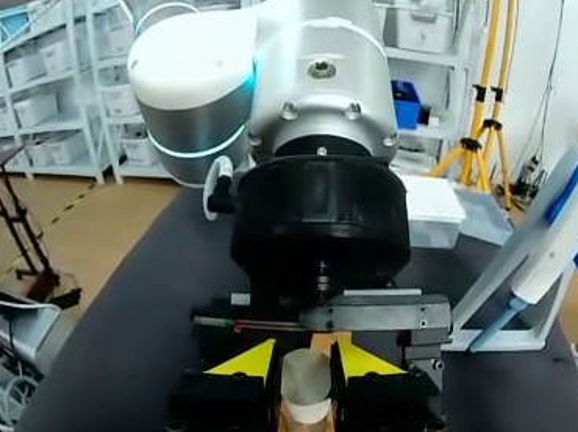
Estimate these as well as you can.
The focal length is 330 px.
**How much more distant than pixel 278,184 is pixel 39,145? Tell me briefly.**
Just about 2.28 metres.

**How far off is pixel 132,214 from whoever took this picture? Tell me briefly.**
The camera is 1.99 metres from pixel 132,214.

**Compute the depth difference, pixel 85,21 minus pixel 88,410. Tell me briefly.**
My estimate is 1.60 metres.

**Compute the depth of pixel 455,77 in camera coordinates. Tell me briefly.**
1.79 metres, roughly.

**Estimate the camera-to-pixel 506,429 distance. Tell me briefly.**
The camera is 0.24 metres from pixel 506,429.

